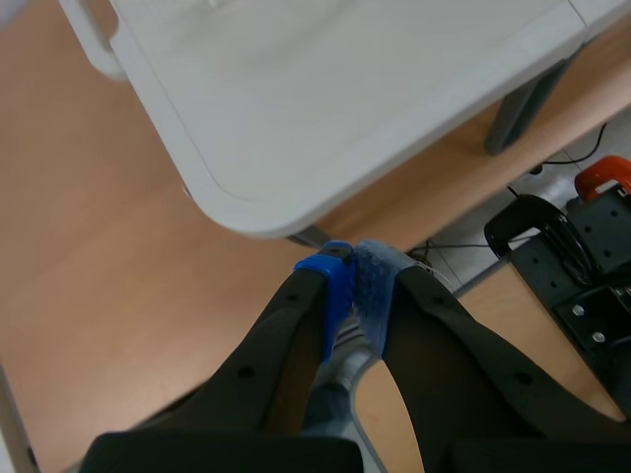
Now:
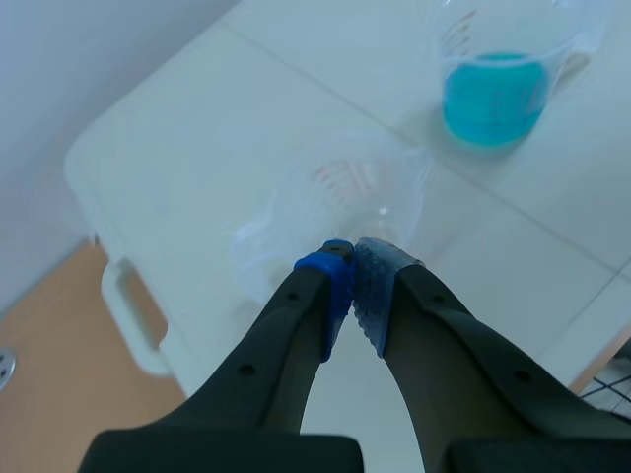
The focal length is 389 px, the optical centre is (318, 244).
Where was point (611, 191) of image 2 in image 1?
out of view
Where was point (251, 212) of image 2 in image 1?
out of view
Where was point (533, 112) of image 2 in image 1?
out of view
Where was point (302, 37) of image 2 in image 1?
out of view
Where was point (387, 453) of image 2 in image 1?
[301, 138]
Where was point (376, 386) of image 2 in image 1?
[303, 83]
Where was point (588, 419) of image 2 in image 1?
on the gripper
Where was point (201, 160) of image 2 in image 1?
out of view
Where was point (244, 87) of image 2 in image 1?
out of view
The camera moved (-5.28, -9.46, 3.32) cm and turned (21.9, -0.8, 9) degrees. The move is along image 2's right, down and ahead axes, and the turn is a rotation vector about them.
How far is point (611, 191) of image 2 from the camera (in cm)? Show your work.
Same point in image 1: out of view, so can't triangulate
Depth by eye: about 26.3 cm
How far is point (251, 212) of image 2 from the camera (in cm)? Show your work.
Same point in image 1: out of view, so can't triangulate
Depth by eye: about 34.7 cm
